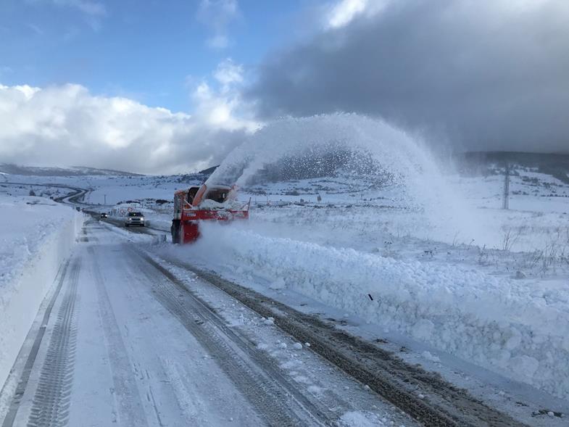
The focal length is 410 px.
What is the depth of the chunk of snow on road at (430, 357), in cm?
514.6
